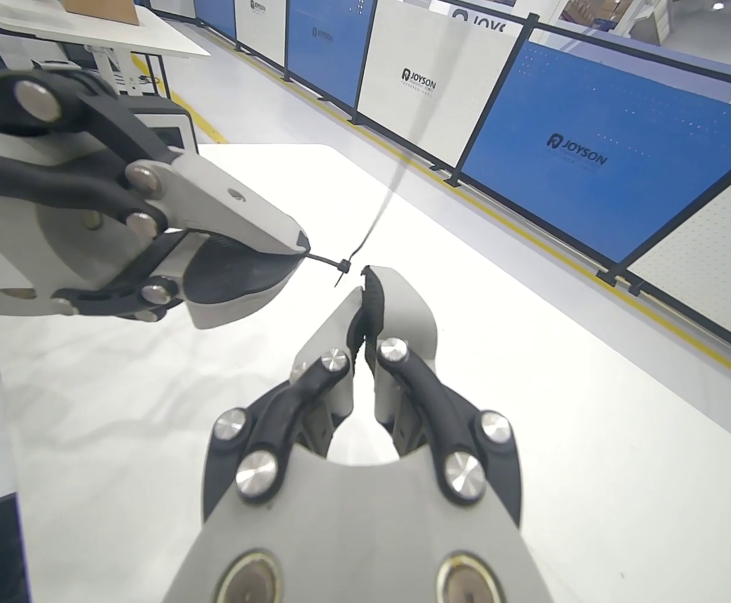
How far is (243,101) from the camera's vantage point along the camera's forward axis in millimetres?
2213

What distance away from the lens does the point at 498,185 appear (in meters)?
2.043

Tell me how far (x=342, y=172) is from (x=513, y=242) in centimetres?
166.2

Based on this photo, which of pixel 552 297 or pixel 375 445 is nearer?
pixel 375 445

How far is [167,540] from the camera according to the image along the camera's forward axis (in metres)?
0.190

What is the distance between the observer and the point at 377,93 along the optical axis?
2492mm

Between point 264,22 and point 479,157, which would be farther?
point 264,22

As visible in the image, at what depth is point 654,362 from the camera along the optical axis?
1.264 m

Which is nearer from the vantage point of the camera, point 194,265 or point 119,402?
point 194,265

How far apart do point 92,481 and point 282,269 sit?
0.203 metres

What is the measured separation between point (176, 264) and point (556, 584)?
34.0cm

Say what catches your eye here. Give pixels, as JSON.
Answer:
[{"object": "thin black zip tie", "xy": [344, 265]}]

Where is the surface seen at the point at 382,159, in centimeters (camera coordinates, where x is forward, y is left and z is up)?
(212.4, -14.7, 118.9)

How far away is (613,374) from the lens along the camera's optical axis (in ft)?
1.118

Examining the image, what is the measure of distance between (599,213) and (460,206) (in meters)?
0.916

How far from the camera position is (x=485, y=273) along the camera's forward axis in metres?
0.423

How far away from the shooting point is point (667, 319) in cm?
148.3

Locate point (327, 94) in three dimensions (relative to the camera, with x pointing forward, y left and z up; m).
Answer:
(2.882, 0.419, 2.340)
